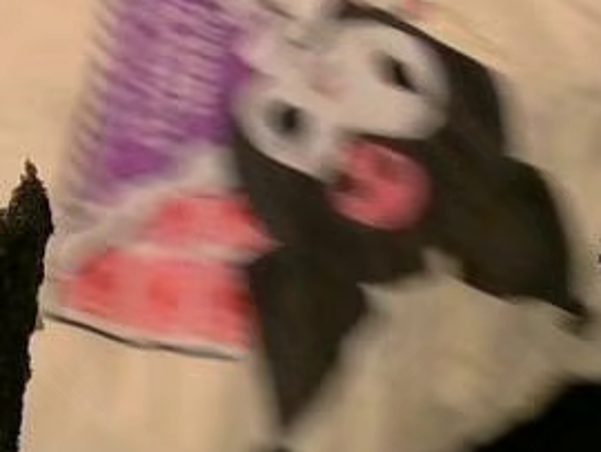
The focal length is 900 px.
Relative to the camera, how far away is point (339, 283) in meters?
0.372

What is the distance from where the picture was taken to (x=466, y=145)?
1.302 feet

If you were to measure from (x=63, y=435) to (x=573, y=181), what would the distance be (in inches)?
9.54

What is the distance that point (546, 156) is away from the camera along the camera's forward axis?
0.407 metres

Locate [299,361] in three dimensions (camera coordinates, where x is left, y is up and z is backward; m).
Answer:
(0.000, -0.053, -0.365)

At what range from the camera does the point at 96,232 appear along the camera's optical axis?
0.364m

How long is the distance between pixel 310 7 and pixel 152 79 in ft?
0.272

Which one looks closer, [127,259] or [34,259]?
[34,259]

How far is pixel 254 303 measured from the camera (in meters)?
0.362

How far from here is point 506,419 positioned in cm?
43.9

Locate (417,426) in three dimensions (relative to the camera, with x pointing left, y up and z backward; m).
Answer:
(-0.050, -0.085, -0.399)

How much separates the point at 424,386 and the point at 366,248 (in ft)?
0.215

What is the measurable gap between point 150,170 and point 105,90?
0.048m

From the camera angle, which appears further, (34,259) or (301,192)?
(301,192)

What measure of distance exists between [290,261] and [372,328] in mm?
44

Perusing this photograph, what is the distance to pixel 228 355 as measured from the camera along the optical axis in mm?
356

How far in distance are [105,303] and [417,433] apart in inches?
5.78

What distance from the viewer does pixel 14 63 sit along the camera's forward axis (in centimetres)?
40.6

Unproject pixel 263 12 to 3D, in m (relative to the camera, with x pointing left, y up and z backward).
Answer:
(0.017, 0.101, -0.417)

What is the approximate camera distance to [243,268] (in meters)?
0.364

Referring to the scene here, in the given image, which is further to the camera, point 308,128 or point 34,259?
point 308,128
